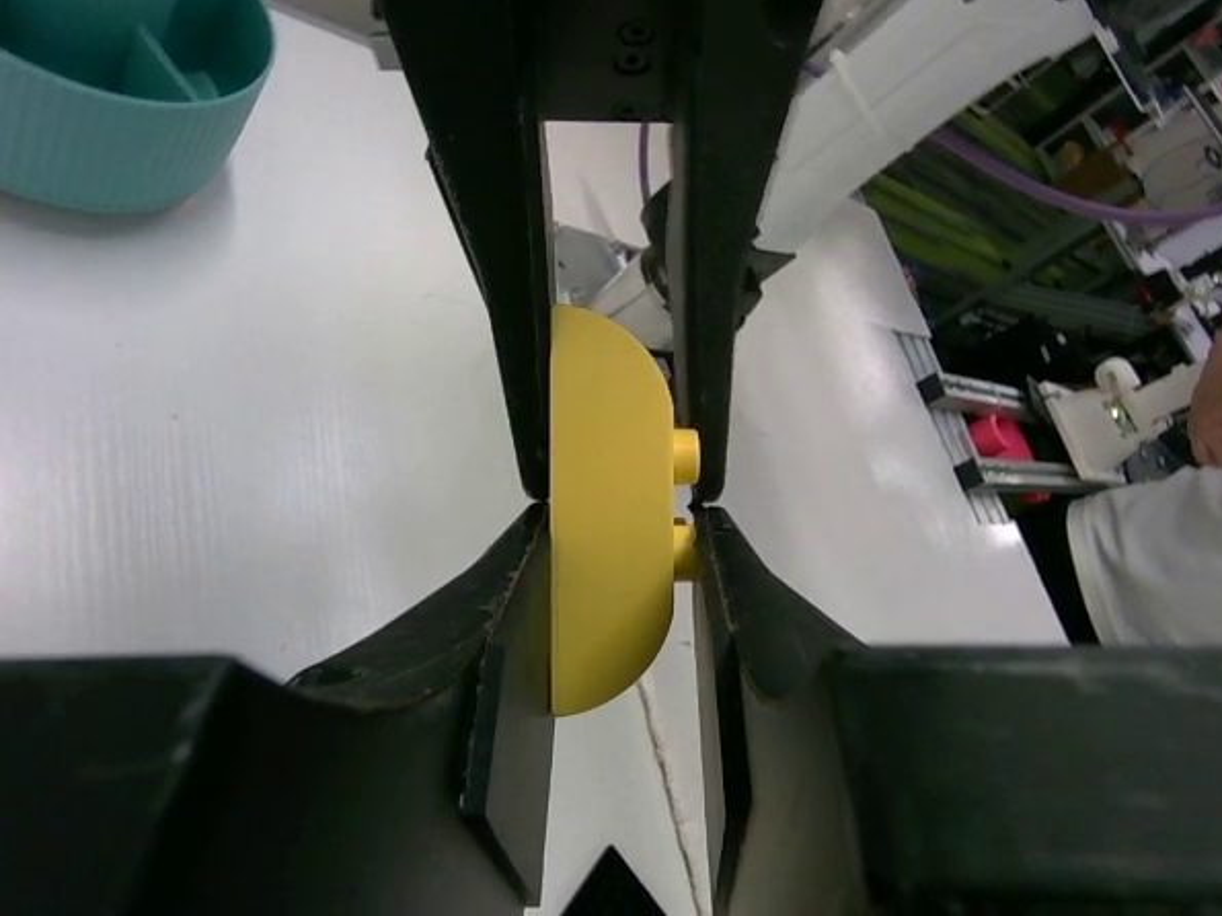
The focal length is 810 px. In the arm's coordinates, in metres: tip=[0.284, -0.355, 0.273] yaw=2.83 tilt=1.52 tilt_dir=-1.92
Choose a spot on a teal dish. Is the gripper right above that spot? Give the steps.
Teal dish: at (134, 31)
Where the gripper would land: (628, 524)
Offset right in the image ≈ -0.150 m
Offset up in the image ≈ 0.269 m
Image right, in the arm's axes = (cos(yaw), sin(yaw)) = (cos(2.83), sin(2.83)) = (-0.952, 0.307)
Image up, in the arm's axes = (-sin(yaw), cos(yaw)) = (-0.307, -0.952)
Move = offset right × image right + offset up × image up = -0.150 × (-0.952, 0.307) + 0.269 × (-0.307, -0.952) = (0.060, -0.302) m
Goal = tip + move = (0.284, -0.355) + (0.060, -0.302) = (0.344, -0.657) m
Distance to move = √(0.060² + (-0.302)²) = 0.308 m
Lined up (within 0.02 m)? 0.308 ≥ 0.02, so no
